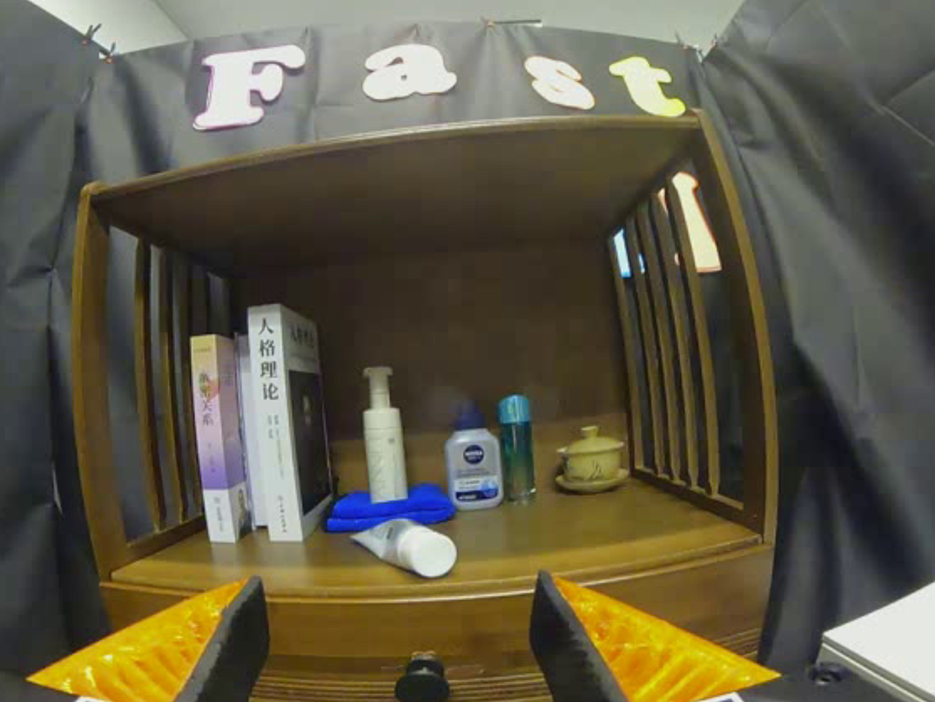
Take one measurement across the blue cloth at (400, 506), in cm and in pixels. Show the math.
Real size ≈ 12.7 cm
Edges: (328, 515), (450, 501)
Size in pixels = √((450 - 328)² + (515 - 501)²) = 123 px
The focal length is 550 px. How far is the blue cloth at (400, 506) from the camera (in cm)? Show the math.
Depth = focal length × real size / size in pixels = 550 × 12.7 / 123 = 56.8 cm
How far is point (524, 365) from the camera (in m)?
0.700
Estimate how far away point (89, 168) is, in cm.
104.9
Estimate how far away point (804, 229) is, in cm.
102.4
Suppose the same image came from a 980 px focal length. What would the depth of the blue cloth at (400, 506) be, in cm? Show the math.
Depth = focal length × real size / size in pixels = 980 × 12.7 / 123 = 101.2 cm
